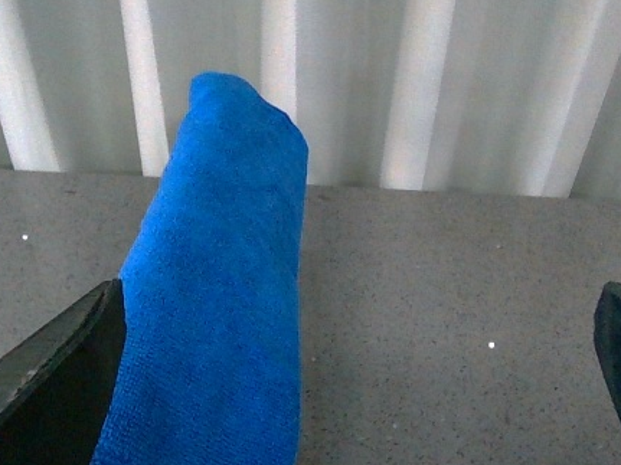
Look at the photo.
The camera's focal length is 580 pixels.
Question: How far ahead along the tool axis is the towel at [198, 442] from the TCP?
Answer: 75 mm along the approach axis.

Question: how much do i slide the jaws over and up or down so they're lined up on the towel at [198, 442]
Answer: Translate 52 mm to the left and 143 mm down.

